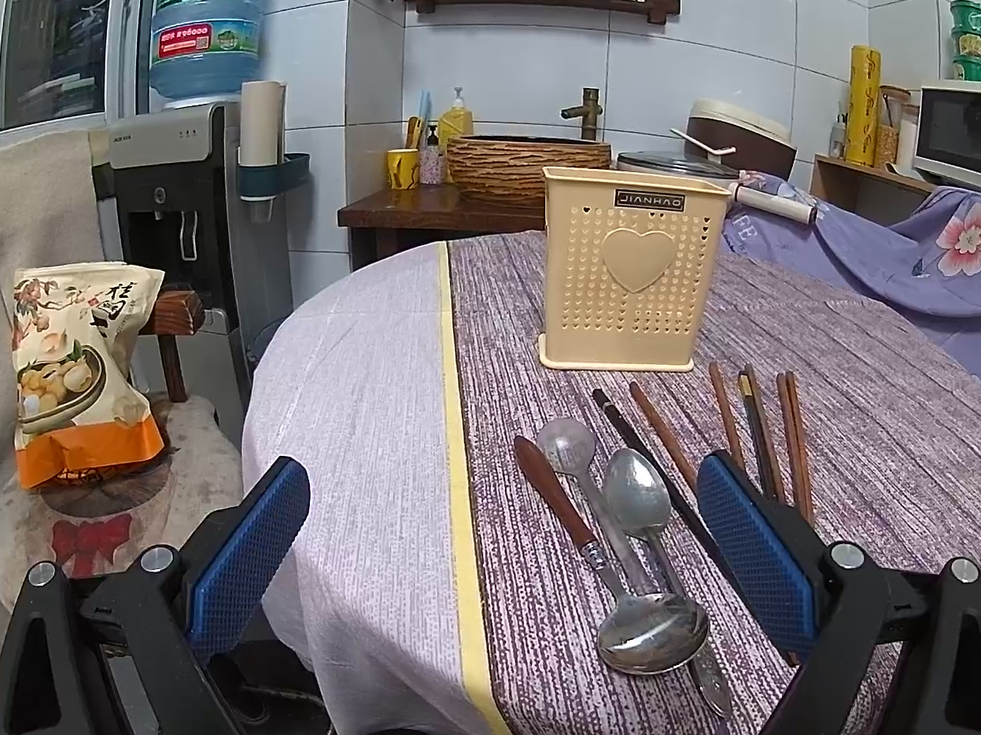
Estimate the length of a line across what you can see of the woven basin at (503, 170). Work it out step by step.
Physical size ≈ 14.3 cm
Edge pixels: (527, 204), (529, 136)
Size in pixels = √((529 - 527)² + (204 - 136)²) = 68 px
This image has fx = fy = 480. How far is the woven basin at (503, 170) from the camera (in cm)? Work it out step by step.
Distance from the camera = focal length · physical size / size in pixels = 480 · 14.3 / 68 = 100.9 cm
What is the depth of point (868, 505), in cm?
22.6
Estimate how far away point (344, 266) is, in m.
1.11
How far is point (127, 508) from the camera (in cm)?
31.3
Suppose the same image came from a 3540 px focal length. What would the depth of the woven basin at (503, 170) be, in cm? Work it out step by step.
Distance from the camera = focal length · physical size / size in pixels = 3540 · 14.3 / 68 = 744.4 cm
